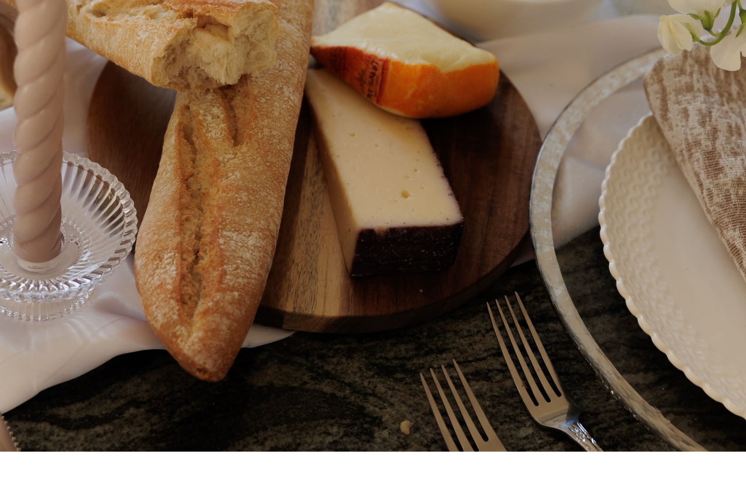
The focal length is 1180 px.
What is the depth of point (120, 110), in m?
0.727
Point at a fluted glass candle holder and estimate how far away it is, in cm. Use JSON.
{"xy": [81, 235], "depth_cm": 63.0}
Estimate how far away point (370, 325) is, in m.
0.652
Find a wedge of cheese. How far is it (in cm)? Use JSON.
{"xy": [382, 184], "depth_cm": 67.9}
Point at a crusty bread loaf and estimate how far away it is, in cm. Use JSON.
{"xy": [223, 194], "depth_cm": 63.3}
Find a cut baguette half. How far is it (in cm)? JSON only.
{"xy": [144, 6], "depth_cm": 68.7}
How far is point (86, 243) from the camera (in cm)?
62.8
